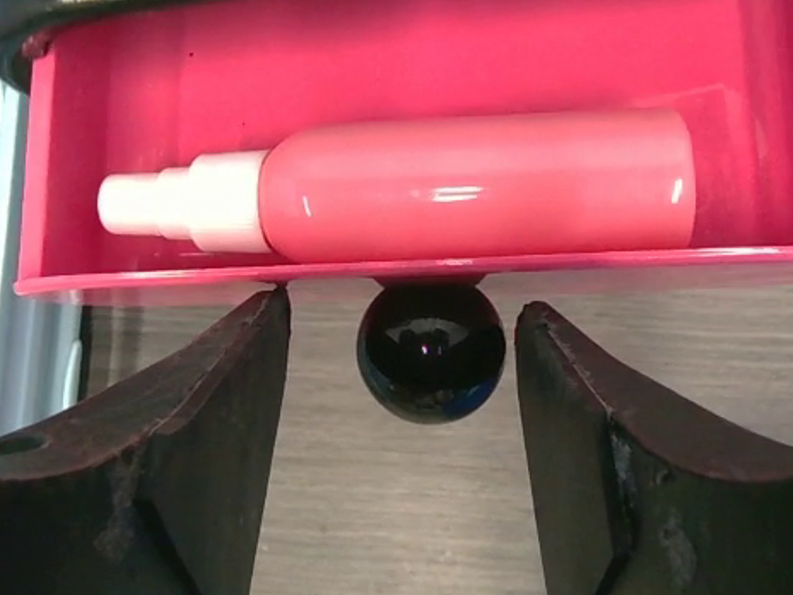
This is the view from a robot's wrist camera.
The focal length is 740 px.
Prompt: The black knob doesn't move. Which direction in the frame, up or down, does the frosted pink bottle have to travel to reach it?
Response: Down.

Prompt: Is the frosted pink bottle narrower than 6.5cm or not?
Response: Yes.

